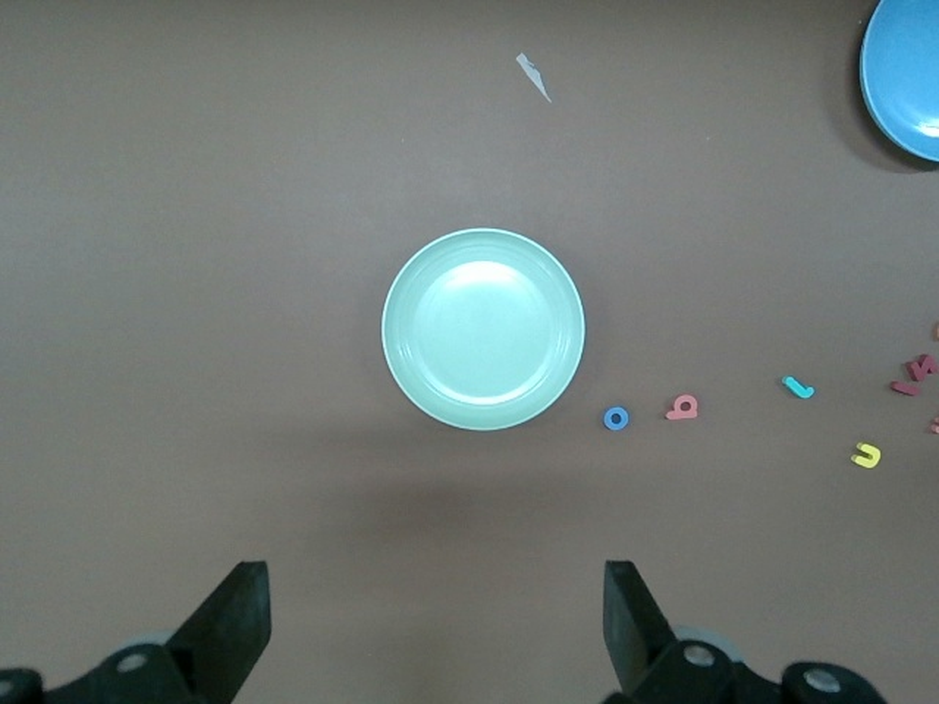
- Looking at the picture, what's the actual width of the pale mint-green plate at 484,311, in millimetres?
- 196 mm
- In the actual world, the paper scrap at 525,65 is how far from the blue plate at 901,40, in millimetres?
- 364 mm
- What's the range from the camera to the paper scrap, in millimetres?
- 551 mm
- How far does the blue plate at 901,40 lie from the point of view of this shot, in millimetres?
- 548 mm
